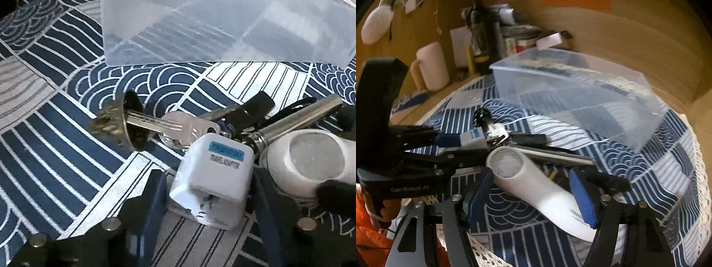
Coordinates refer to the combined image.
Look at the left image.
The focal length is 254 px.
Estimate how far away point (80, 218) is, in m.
0.105
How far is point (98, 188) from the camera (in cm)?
11.9
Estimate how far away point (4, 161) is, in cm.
10.5
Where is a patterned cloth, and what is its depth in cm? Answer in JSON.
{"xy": [17, 151], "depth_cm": 11.4}
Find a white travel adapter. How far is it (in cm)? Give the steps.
Position in the image: (213, 178)
Edge pixels: (178, 167), (248, 193)
Size in the image = √((248 − 178)² + (193 − 167)²) = 75 px
Real size ≈ 3.2 cm
Depth = focal length × real size / size in the image = 254 × 3.2 / 75 = 10.8 cm
